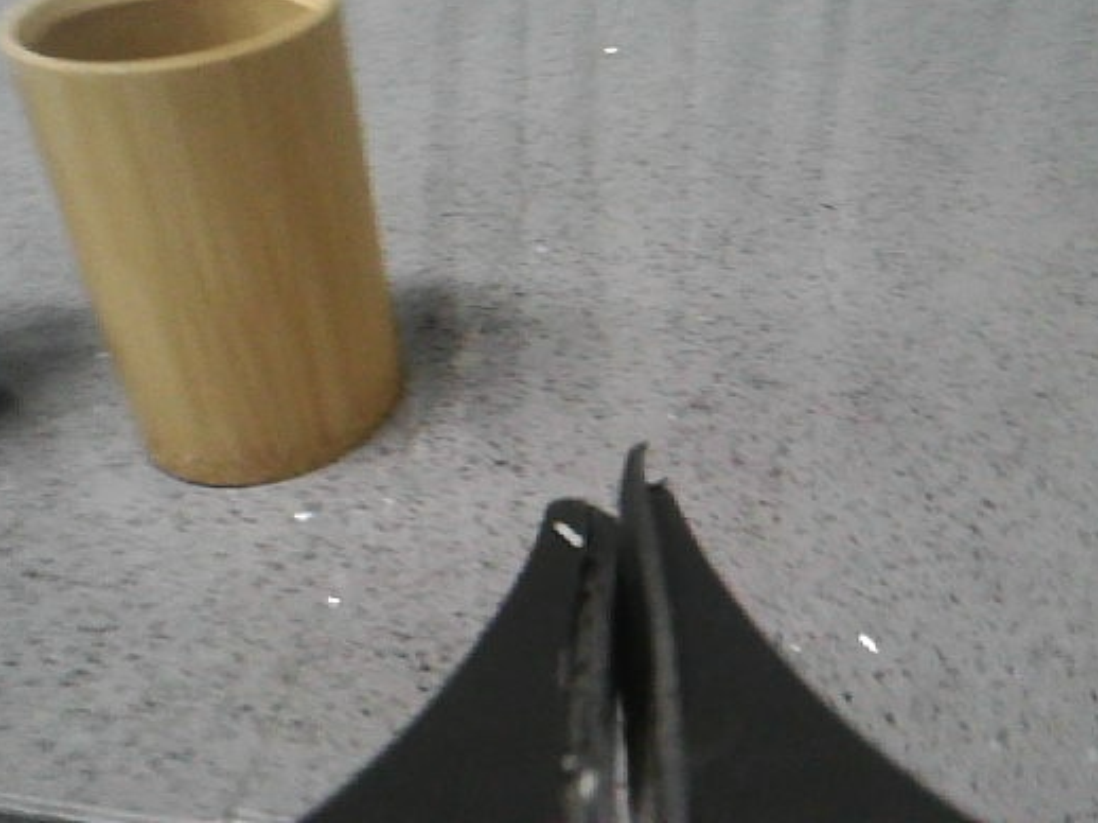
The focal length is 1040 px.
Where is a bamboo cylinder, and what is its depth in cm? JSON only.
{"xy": [183, 81], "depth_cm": 23.7}
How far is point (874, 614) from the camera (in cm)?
25.7
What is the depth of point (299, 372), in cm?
28.8
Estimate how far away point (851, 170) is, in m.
0.444
